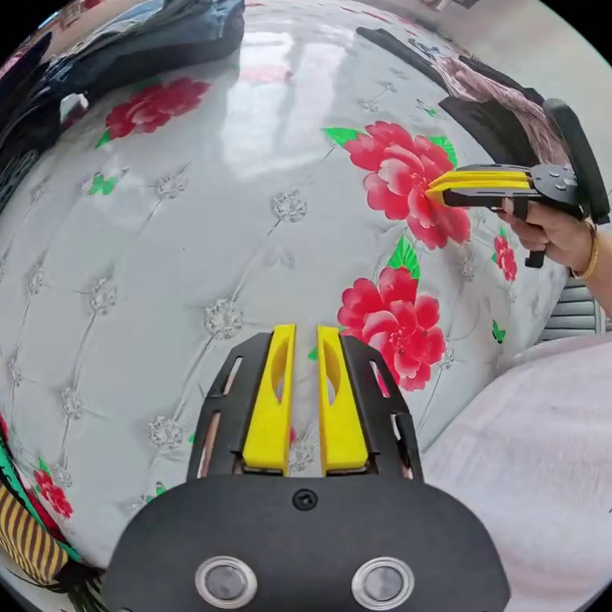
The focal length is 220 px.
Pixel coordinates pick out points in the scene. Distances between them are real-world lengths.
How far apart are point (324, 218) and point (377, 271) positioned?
0.07 m

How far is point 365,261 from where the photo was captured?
21.7 cm

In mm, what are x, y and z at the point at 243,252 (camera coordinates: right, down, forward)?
(-56, -48, 192)

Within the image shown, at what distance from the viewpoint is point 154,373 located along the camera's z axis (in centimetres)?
16.3

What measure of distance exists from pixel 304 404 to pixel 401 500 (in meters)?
0.15

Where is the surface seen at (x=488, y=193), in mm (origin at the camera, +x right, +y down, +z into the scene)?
(186, -122, 167)

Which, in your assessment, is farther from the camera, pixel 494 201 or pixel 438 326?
pixel 438 326

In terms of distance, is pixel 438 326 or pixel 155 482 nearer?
pixel 155 482

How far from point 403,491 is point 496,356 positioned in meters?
0.33

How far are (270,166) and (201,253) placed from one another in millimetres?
116

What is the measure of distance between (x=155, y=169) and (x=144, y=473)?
0.31 m

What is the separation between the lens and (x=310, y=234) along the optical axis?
0.21m

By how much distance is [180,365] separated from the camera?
0.557ft

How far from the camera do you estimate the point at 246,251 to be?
0.19m

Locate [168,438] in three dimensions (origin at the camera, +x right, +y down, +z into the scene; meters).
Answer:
(-0.129, 0.119, 0.158)

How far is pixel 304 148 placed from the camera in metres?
0.22

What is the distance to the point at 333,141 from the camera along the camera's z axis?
0.23m

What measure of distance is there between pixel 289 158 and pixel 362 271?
14.5 centimetres

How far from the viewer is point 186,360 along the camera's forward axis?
0.17m

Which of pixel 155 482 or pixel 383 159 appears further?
pixel 383 159

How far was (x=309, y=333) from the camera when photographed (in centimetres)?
19.6
